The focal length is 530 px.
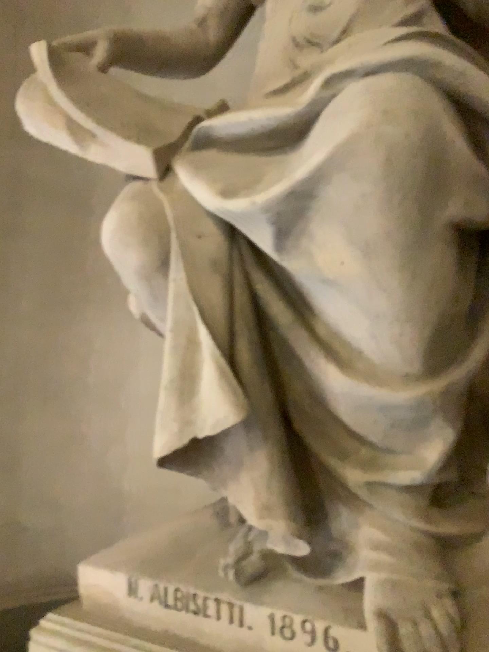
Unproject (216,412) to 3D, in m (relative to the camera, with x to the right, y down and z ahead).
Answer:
(-0.06, 0.19, 1.13)

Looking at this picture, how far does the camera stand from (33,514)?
2.35 metres

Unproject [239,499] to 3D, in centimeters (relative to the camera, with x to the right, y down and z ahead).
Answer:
(-1, 41, 124)

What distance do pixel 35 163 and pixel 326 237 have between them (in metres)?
1.93

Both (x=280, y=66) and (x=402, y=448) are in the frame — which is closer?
(x=402, y=448)

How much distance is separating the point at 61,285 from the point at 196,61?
1.15 m

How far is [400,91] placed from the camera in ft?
3.33

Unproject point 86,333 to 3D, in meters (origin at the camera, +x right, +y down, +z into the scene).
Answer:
(-0.74, 0.04, 2.49)

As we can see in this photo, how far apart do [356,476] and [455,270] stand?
517 mm

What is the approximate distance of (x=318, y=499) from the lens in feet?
4.55

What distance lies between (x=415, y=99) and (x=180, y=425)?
82cm

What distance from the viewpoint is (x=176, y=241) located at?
4.05ft

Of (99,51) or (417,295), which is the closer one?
(417,295)

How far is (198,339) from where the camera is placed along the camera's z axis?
1189 millimetres

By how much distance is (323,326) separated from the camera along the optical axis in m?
1.19

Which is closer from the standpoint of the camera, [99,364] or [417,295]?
[417,295]

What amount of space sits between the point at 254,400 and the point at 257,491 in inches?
7.9

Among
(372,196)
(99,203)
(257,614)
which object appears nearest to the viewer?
(372,196)

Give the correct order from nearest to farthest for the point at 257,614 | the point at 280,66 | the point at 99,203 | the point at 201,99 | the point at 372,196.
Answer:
the point at 372,196, the point at 257,614, the point at 280,66, the point at 201,99, the point at 99,203

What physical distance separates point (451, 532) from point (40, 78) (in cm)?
154

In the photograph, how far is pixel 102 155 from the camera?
1396 millimetres

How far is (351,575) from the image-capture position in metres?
1.25

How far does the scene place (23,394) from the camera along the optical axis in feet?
7.81
